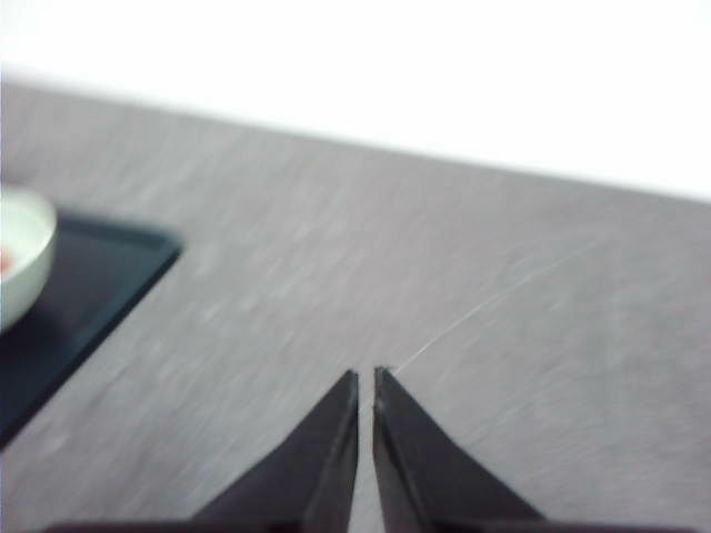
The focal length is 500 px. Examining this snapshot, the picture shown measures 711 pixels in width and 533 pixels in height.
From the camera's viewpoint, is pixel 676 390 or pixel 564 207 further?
pixel 564 207

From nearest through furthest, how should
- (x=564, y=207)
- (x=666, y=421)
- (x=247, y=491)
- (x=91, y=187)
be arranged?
1. (x=247, y=491)
2. (x=666, y=421)
3. (x=91, y=187)
4. (x=564, y=207)

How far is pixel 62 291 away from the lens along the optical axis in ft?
1.147

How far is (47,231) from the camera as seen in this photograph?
30.2cm

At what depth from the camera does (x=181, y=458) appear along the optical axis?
10.19 inches

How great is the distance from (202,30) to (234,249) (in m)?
0.390

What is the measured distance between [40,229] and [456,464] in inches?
12.47

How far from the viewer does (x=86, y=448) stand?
25.6 centimetres

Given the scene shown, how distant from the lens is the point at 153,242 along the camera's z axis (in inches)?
16.29

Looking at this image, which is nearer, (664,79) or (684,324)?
(684,324)

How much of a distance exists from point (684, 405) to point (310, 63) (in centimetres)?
56.4

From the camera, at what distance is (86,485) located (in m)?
0.240

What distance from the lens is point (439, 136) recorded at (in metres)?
0.686

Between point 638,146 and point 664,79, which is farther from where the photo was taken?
point 638,146

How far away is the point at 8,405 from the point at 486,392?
272 mm

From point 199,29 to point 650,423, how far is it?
66.8cm

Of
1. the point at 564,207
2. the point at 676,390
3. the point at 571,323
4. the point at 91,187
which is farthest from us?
the point at 564,207

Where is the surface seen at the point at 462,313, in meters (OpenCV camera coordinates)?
(0.076, 0.038, 0.393)

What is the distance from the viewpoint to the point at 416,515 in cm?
7.0

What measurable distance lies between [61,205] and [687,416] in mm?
521

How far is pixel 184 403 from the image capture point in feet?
0.943

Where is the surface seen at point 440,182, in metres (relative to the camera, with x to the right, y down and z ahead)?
(0.092, -0.101, 0.614)

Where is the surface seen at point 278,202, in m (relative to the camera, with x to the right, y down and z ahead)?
(-0.089, -0.064, 0.516)
